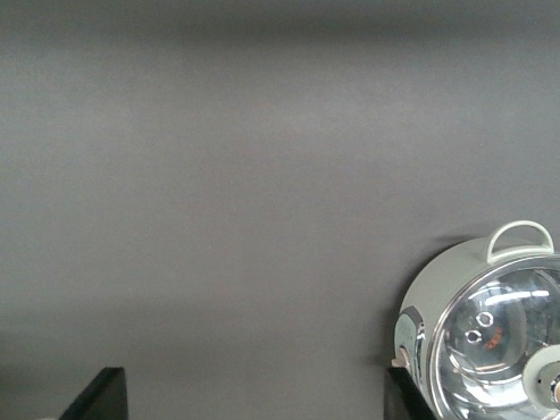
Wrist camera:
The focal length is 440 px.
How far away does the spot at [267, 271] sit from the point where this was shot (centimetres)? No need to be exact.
59 cm.
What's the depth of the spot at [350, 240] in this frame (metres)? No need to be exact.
About 0.58 m.
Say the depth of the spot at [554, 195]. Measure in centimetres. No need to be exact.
Close to 58 cm.
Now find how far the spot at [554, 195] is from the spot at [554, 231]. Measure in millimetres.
Looks like 47 mm.
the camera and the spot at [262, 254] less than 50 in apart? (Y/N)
Y.
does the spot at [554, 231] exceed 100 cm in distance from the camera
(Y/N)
N.
